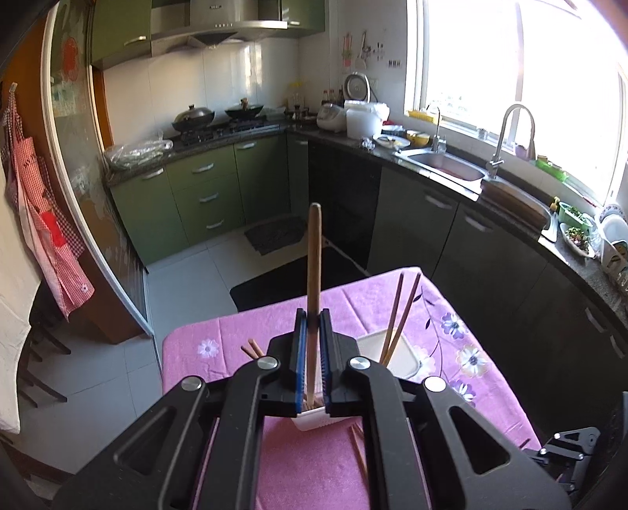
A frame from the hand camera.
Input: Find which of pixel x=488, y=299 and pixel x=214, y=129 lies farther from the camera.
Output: pixel x=214, y=129
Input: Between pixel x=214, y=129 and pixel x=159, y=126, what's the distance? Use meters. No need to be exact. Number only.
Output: 0.5
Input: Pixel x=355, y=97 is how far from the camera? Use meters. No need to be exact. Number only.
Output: 1.4
